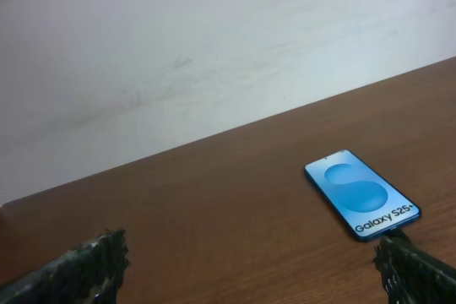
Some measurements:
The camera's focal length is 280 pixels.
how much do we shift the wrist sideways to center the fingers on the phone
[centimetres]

right by 13.4

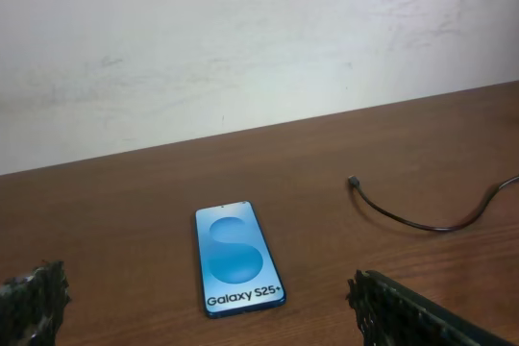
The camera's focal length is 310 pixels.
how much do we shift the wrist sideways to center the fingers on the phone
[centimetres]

right by 2.5

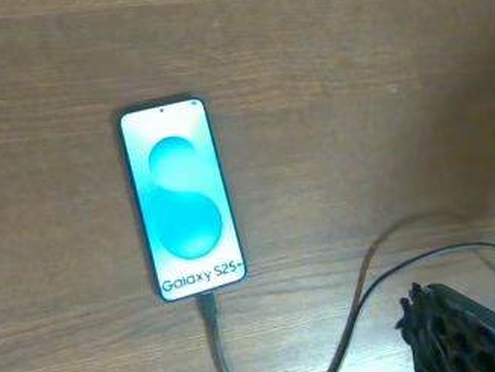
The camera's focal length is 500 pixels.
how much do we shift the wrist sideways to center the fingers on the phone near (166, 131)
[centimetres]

left by 1.9

